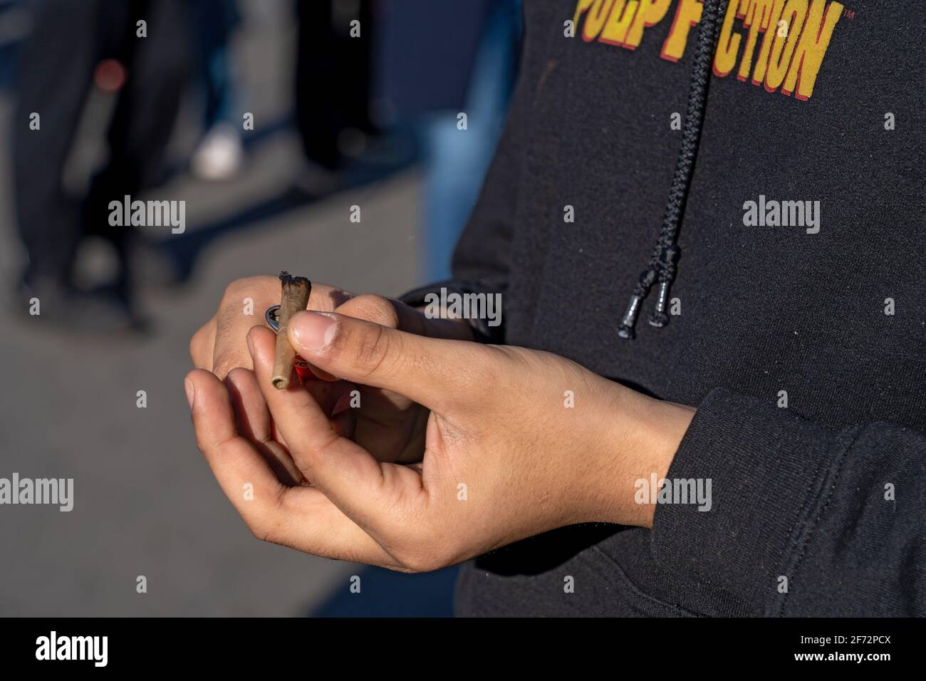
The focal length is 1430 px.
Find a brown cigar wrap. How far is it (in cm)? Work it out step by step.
Position in the image: (286, 312)
Edge pixels: (278, 389), (295, 277)
Apparent size = sqrt((295 - 278)**2 + (389 - 277)**2) = 113 px
Physical size ~ 4.3 cm
Depth = focal length * physical size / apparent size = 1430 * 4.3 / 113 = 54.4 cm
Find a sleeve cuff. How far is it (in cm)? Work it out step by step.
Position in the image: (746, 498)
Edge pixels: (718, 590), (773, 405)
Apparent size = sqrt((773 - 718)**2 + (590 - 405)**2) = 193 px
Physical size ~ 6.9 cm
Depth = focal length * physical size / apparent size = 1430 * 6.9 / 193 = 51.1 cm
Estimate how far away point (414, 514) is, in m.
0.527
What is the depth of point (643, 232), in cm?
59.0
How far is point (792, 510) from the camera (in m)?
0.495
